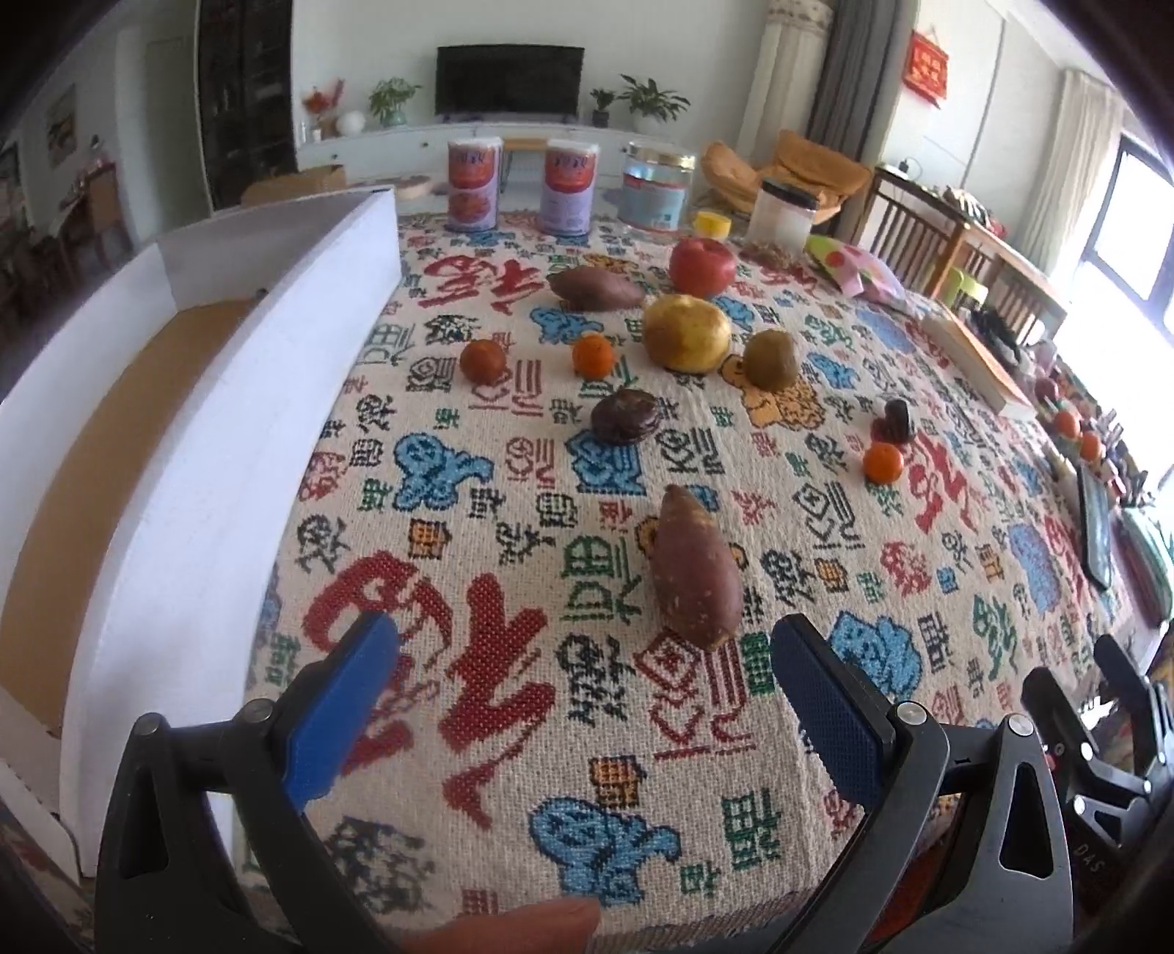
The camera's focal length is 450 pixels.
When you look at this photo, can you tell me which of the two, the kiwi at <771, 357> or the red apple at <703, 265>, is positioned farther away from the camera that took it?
The red apple
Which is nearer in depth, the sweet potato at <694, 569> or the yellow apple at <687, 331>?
The sweet potato
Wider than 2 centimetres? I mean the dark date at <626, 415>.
Yep
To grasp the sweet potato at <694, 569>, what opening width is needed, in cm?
About 3.8 centimetres
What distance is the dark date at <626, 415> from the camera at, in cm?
About 25.8 centimetres
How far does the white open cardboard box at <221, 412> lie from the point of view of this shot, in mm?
About 144 millimetres
